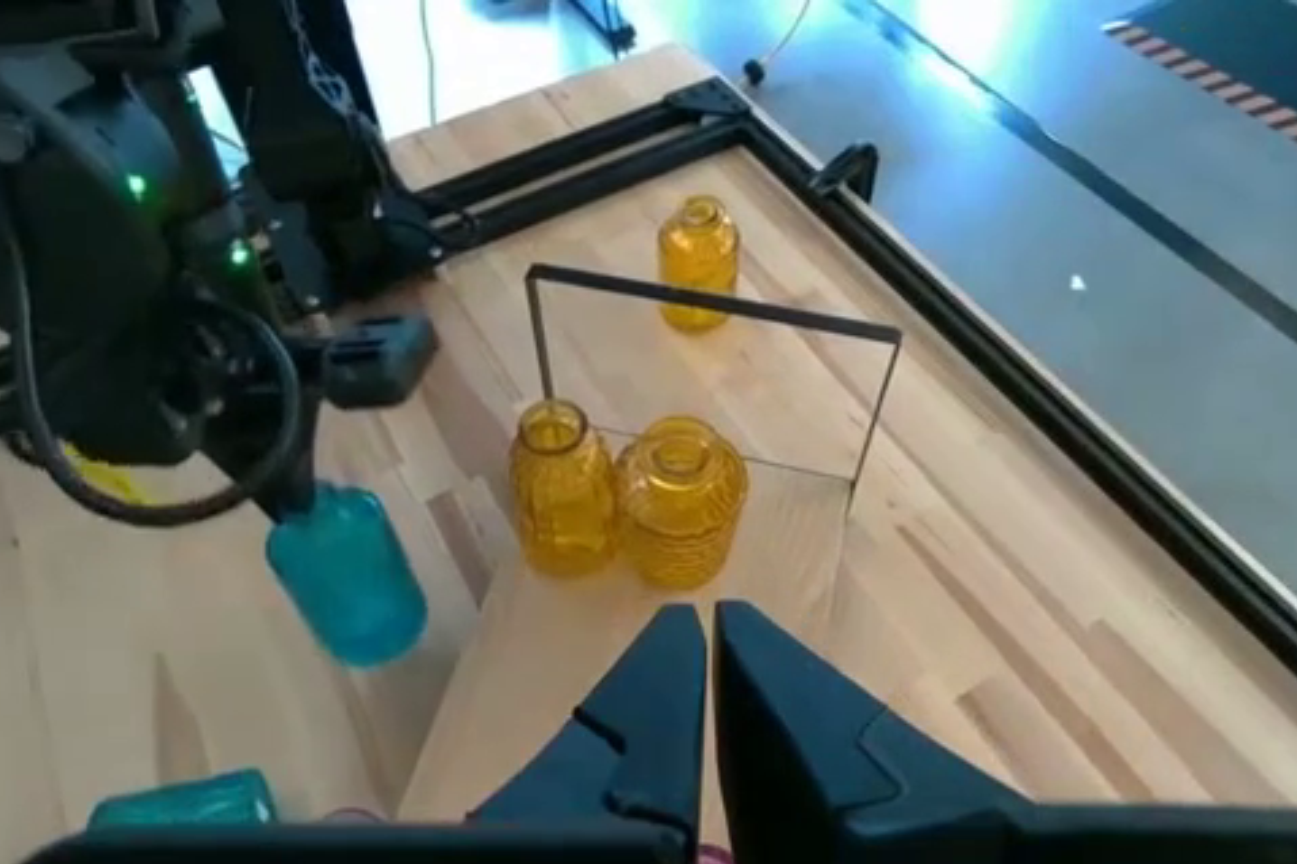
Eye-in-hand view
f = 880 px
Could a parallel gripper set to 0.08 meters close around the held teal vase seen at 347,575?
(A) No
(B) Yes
(B)
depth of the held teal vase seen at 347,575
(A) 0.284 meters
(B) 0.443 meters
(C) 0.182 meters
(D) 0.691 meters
(B)
